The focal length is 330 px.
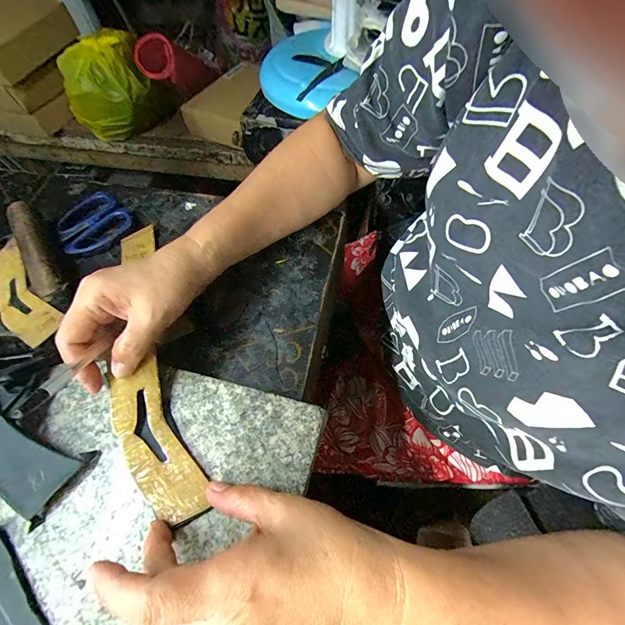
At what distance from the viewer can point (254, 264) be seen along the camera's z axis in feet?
1.112

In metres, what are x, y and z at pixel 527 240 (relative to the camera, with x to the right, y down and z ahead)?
(0.122, -0.041, 0.188)

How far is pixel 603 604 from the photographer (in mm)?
175

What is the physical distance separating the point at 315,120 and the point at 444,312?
0.225 m

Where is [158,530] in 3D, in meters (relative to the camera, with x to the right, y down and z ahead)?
(-0.093, 0.131, 0.200)

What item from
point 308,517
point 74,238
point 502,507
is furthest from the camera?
point 74,238

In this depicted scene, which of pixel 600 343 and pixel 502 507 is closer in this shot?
pixel 600 343

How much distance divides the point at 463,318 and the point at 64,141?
1.274 metres

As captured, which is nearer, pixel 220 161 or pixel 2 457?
pixel 2 457

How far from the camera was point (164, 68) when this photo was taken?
2.842 ft

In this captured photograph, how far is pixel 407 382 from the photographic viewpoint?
1.247ft

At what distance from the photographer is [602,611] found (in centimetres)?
17.3

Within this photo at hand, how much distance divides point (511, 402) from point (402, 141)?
0.222 meters

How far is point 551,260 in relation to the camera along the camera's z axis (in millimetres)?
175

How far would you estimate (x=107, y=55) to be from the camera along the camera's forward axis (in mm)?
757

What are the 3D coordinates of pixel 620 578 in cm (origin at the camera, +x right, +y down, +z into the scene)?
(17.4, 15.1, 18.8)

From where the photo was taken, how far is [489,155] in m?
0.198

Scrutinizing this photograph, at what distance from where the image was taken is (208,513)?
218mm

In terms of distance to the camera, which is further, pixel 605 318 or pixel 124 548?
pixel 124 548

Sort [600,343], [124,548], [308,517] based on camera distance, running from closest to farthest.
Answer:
[600,343], [308,517], [124,548]

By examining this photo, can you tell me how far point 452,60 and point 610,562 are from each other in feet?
1.038

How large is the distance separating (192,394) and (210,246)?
11.8cm

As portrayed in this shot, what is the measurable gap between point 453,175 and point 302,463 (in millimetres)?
223
